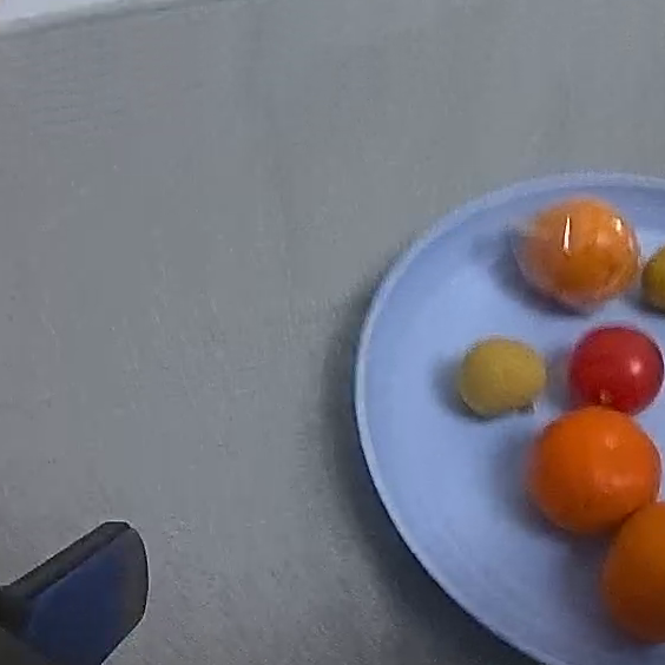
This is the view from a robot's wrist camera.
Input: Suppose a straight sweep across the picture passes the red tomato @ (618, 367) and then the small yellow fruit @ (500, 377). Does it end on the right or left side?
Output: left
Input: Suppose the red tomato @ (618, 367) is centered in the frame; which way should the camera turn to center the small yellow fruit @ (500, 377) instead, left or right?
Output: left
